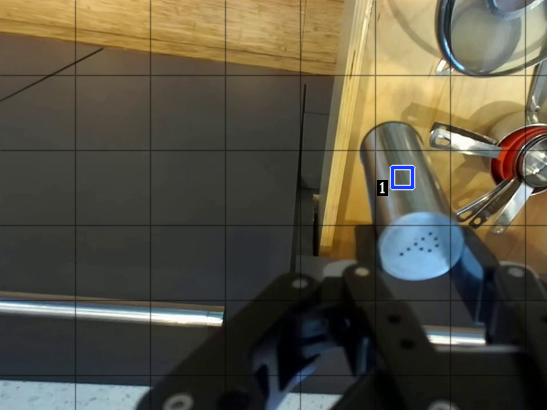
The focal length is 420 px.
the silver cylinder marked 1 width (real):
2.9 cm
